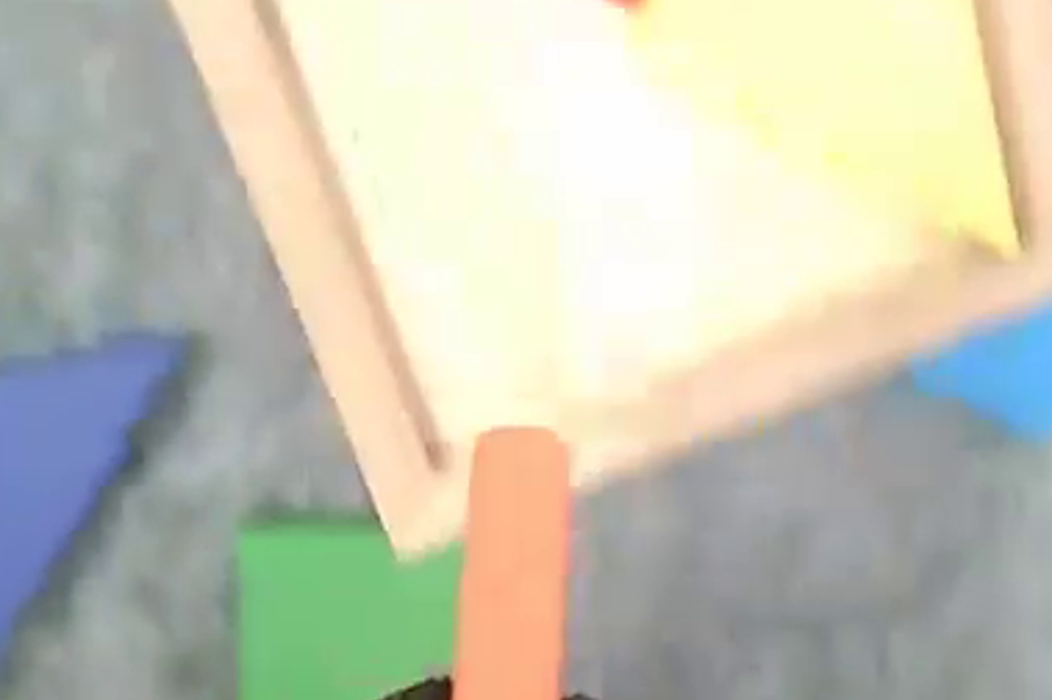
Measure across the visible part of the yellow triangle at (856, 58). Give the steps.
Real size ~ 4.6 cm
Edge pixels: (687, 91), (978, 36)
Size in pixels = sqrt((978 - 687)**2 + (91 - 36)**2) = 296 px
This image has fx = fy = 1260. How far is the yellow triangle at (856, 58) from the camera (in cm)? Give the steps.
Distance = focal length * real size / size in pixels = 1260 * 4.6 / 296 = 19.6 cm
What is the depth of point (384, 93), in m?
0.180
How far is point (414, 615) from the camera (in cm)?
20.4
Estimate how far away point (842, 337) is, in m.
0.204
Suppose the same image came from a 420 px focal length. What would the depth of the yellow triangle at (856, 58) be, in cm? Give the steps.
Distance = focal length * real size / size in pixels = 420 * 4.6 / 296 = 6.5 cm
